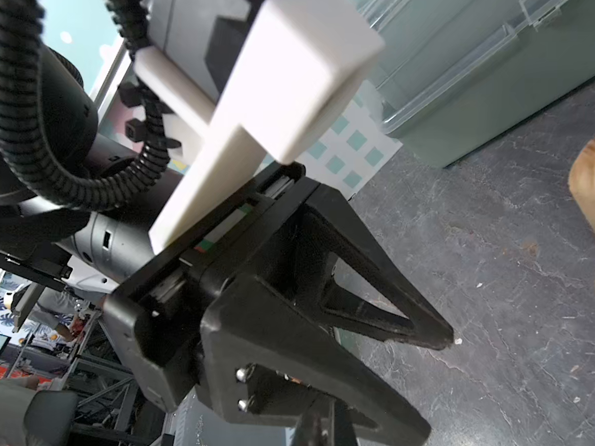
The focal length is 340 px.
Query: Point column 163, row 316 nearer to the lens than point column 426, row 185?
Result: Yes.
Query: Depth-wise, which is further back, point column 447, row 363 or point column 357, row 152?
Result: Point column 357, row 152 is the farther one.
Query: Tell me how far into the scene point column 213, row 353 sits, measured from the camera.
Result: Its depth is about 10.8 centimetres.
